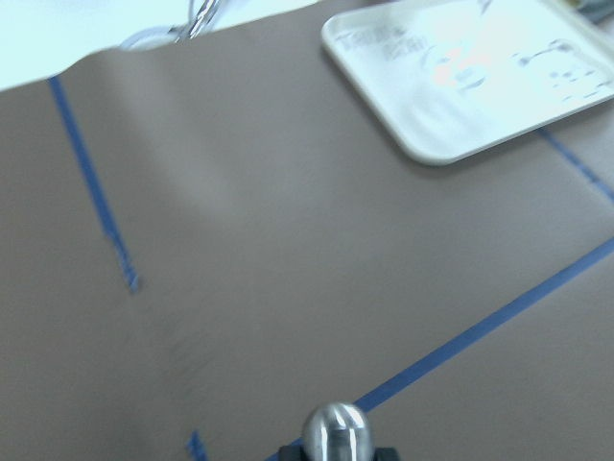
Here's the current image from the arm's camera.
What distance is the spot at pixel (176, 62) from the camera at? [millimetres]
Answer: Around 455 mm
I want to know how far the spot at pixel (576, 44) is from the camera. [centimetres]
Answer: Around 52.2 cm
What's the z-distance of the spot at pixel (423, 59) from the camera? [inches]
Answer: Around 19.0 in
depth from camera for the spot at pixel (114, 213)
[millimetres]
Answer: Around 355 mm
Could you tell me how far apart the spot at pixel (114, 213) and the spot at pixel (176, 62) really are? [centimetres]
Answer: Around 18.8 cm
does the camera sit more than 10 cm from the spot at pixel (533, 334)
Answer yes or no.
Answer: Yes
